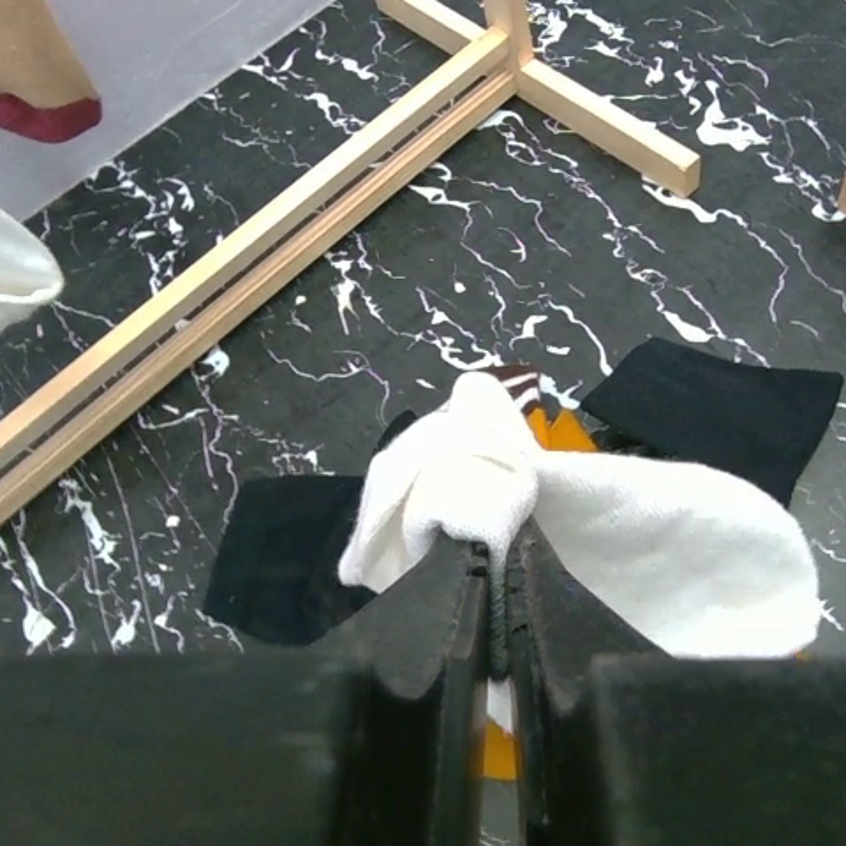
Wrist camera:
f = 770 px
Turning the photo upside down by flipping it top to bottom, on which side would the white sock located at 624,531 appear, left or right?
right
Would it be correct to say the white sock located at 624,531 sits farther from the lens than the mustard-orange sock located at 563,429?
no
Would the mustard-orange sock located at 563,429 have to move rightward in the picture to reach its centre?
no
